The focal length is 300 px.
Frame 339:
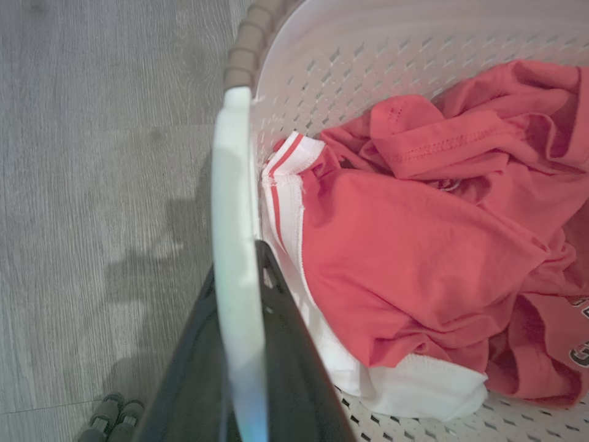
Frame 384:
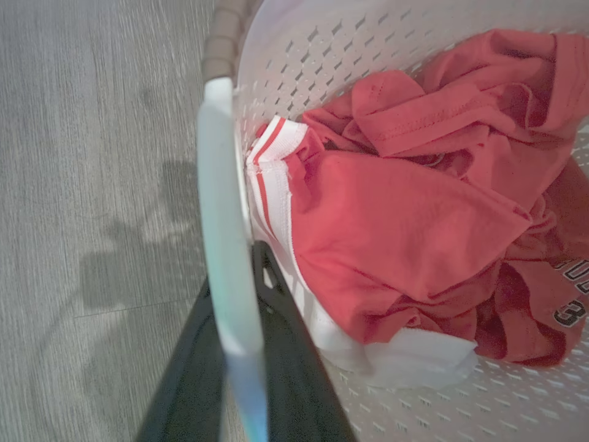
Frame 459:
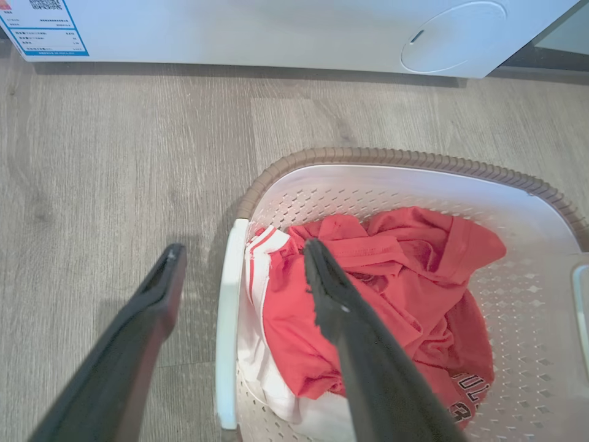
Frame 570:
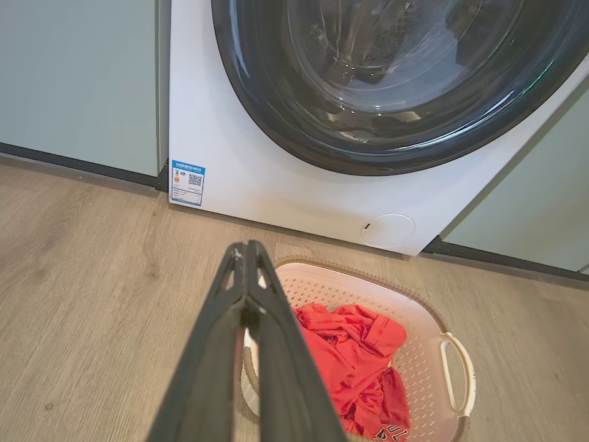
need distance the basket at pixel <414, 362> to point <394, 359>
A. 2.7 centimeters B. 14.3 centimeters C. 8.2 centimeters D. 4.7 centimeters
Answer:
D
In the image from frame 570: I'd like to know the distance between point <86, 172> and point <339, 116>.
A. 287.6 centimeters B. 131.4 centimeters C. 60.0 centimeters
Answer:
C
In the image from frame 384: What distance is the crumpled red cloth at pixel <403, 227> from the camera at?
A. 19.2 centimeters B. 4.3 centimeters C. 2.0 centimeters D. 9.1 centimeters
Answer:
A
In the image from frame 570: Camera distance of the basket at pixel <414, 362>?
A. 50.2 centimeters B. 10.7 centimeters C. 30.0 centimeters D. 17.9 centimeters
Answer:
A
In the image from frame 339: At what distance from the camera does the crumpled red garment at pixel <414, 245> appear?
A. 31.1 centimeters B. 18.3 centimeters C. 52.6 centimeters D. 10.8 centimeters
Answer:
B
